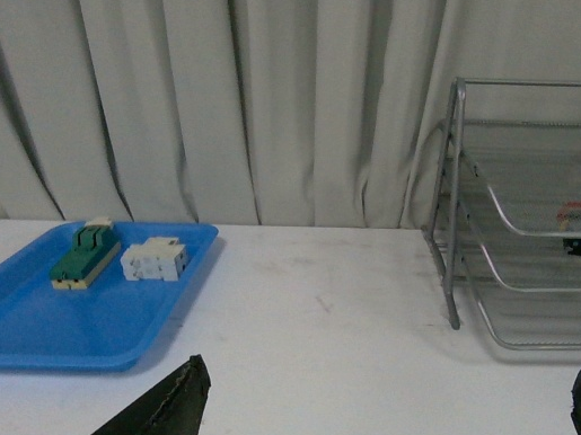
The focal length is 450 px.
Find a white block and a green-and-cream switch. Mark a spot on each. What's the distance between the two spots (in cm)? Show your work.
White block: at (155, 259), depth ≈ 59.1 cm
Green-and-cream switch: at (85, 252), depth ≈ 61.3 cm
Gap across the image ≈ 10.7 cm
Depth gap = 61.3 - 59.1 = 2.2 cm
Distance = sqrt(gap across the image^2 + depth gap^2) = sqrt(10.7^2 + 2.2^2) = 10.9 cm
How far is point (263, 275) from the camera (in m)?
0.636
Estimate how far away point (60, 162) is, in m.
0.692
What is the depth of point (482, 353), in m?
0.502
